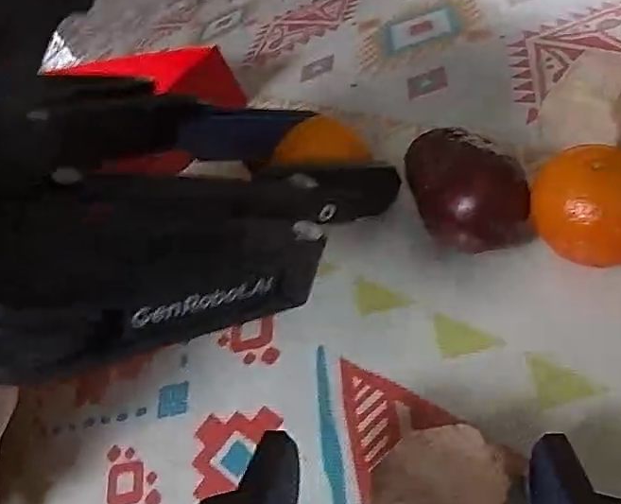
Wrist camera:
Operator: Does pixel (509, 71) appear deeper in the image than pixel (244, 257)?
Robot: Yes
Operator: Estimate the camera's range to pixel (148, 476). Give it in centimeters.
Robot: The depth is 16.4 centimetres.
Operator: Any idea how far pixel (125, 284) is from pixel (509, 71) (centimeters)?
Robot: Roughly 19.0 centimetres in a straight line.
